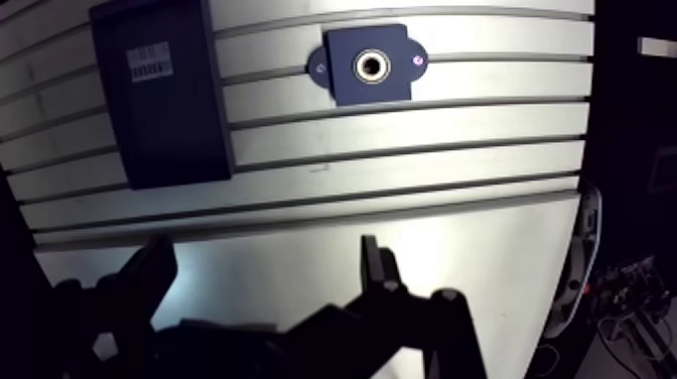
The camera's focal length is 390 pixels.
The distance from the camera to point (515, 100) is 0.39 m.
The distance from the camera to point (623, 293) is 1.66 m.
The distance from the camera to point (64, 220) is 0.45 m.
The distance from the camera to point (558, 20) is 0.34 m.
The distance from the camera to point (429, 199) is 0.45 m.
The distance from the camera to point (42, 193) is 0.43 m.
